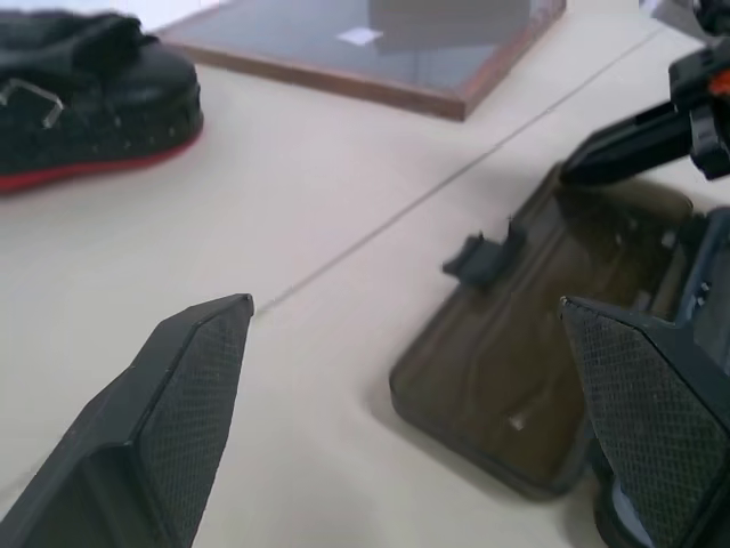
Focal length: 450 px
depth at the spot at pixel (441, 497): 6.1 inches.
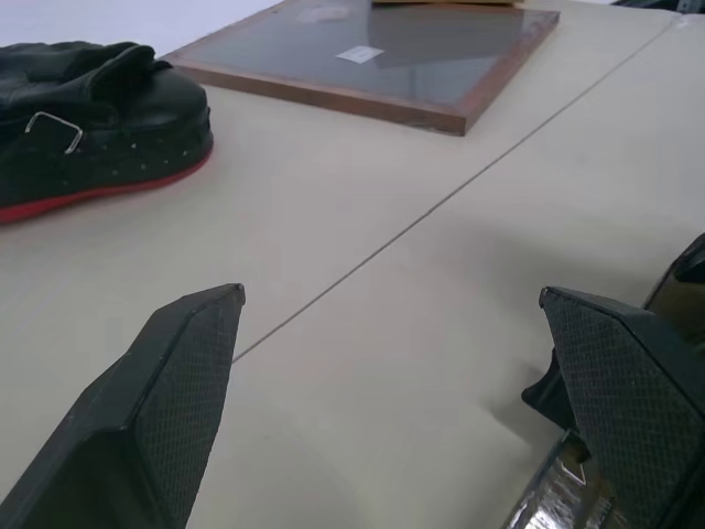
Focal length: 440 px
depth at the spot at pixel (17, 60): 12.9 inches.
